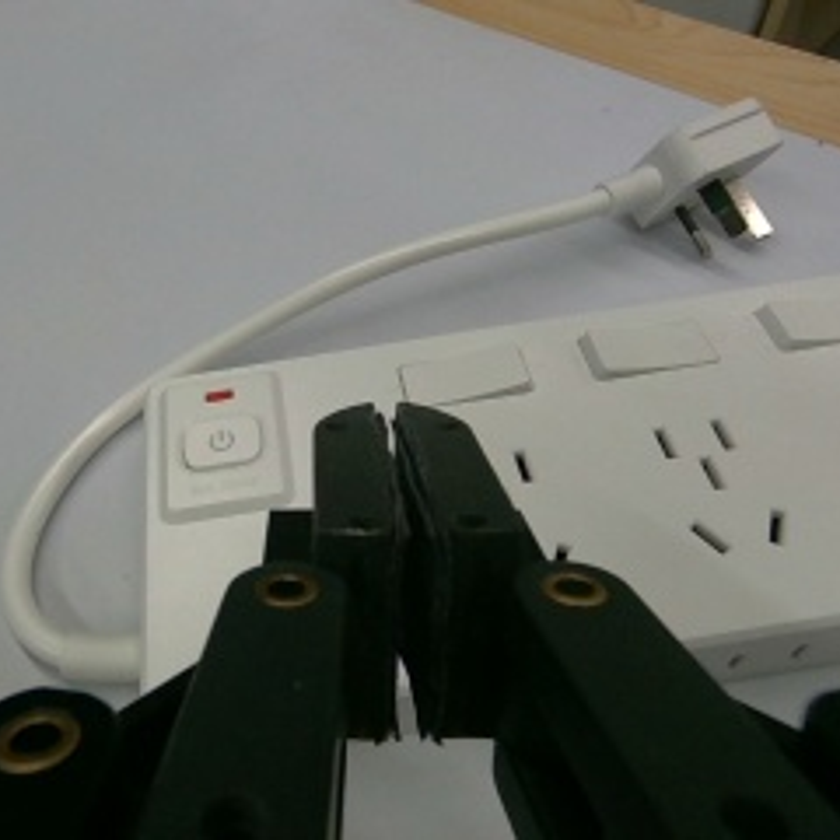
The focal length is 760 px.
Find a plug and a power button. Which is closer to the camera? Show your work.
Plug: pixel (701, 159), depth ≈ 21.1 cm
Power button: pixel (222, 442), depth ≈ 17.2 cm
Compare the depths: 17.2 < 21.1
Closer: power button
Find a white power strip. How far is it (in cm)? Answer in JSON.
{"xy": [778, 446], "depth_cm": 16.1}
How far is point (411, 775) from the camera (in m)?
0.15
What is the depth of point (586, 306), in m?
0.23
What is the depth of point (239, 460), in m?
0.17
